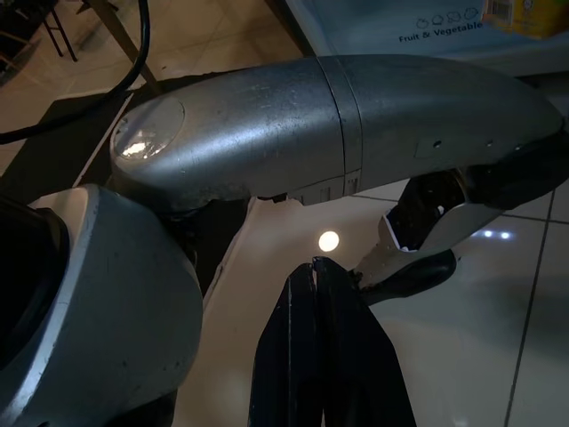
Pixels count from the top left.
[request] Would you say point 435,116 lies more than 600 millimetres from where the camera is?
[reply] nope
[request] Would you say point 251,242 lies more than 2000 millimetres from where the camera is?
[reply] nope
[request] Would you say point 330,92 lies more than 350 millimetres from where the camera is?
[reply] nope
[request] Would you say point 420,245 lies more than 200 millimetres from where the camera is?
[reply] yep
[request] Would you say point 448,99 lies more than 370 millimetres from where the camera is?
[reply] nope
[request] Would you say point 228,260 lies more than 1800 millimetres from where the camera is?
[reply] nope
